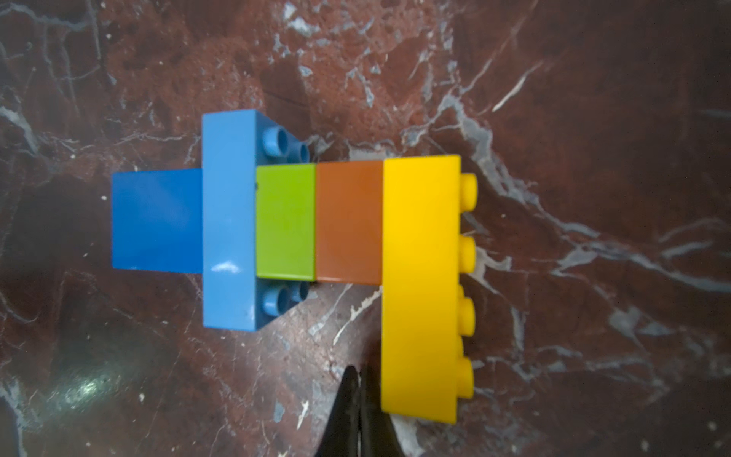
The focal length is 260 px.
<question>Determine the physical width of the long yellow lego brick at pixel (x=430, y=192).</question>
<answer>0.8 in</answer>
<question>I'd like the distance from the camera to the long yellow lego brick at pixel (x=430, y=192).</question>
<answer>2.6 in</answer>
